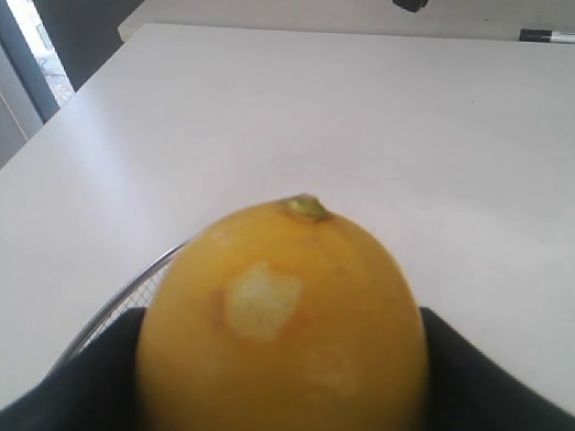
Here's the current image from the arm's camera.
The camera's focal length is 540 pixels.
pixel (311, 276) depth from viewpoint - 9.1 cm
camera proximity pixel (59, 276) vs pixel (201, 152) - pixel (59, 276)
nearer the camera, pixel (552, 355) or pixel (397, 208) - pixel (552, 355)
